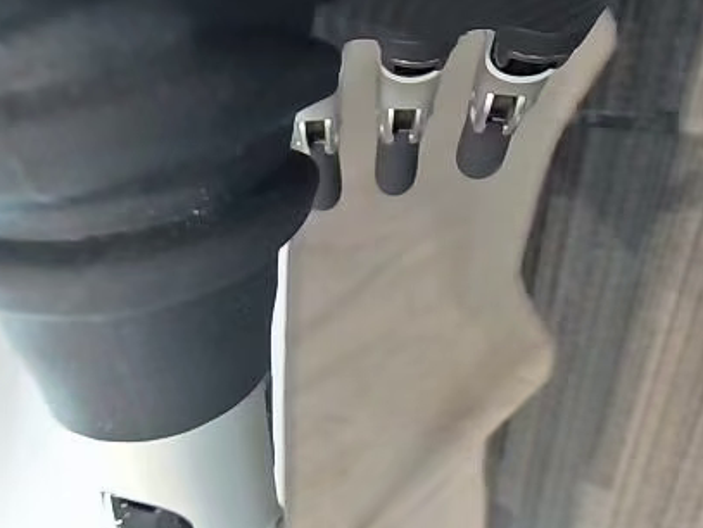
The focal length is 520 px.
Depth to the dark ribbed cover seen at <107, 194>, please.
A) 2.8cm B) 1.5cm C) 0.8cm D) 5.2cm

D

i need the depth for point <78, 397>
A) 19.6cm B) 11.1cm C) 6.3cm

C

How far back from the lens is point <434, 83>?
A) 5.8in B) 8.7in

A

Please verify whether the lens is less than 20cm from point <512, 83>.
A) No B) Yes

B

